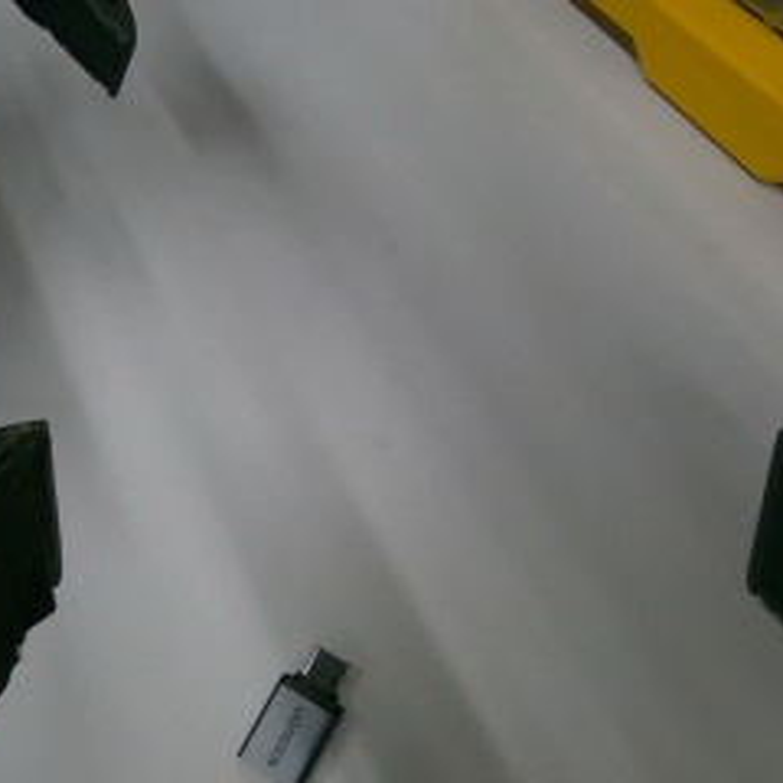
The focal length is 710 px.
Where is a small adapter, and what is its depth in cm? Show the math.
Location: (301, 712)
Edge pixels: (271, 699), (331, 733)
Apparent size = sqrt((331 - 271)^2 + (733 - 699)^2) = 69 px
Physical size: about 1.4 cm
Distance from the camera = focal length * physical size / apparent size = 710 * 1.4 / 69 = 14.4 cm
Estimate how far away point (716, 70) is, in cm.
18.3
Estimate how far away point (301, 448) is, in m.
0.175
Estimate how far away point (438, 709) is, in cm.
14.6
